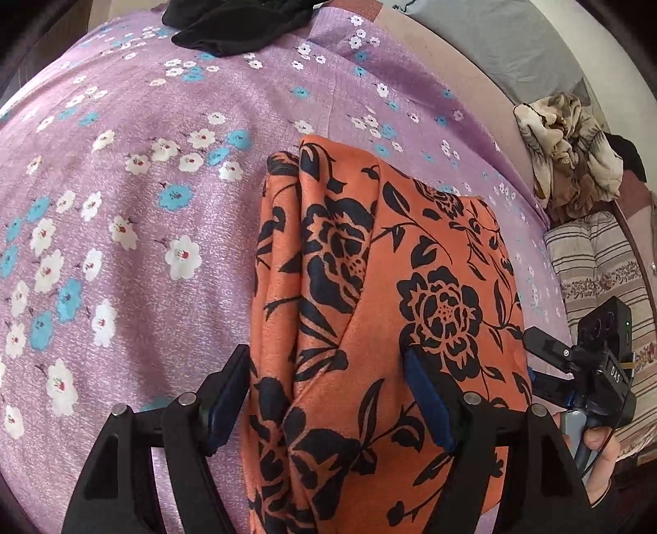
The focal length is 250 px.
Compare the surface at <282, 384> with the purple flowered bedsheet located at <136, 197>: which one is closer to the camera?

surface at <282, 384>

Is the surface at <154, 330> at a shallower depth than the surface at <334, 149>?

Yes.

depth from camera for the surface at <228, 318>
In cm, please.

12.0

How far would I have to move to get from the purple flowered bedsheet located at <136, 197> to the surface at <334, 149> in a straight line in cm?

12.9

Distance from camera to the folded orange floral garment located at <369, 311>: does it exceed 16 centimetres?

No.

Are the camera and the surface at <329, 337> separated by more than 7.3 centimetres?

Yes.

